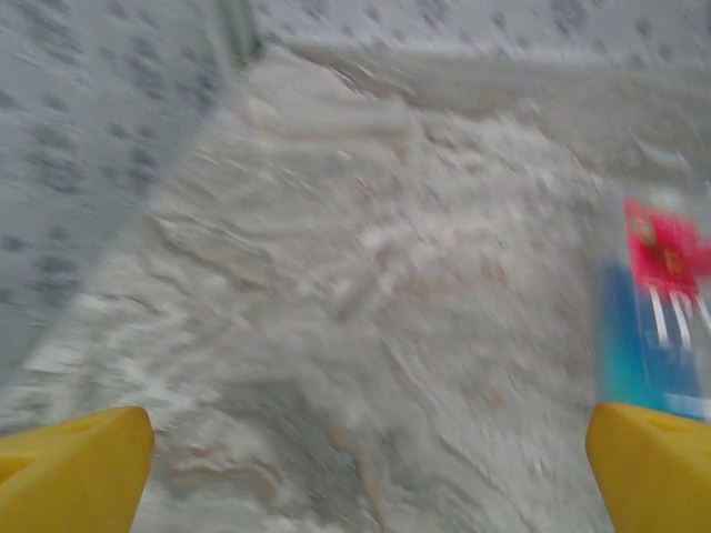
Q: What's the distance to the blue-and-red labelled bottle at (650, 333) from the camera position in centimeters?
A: 16.3
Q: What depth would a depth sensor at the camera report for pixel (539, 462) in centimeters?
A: 18.7
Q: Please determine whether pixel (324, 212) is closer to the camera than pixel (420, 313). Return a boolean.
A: false
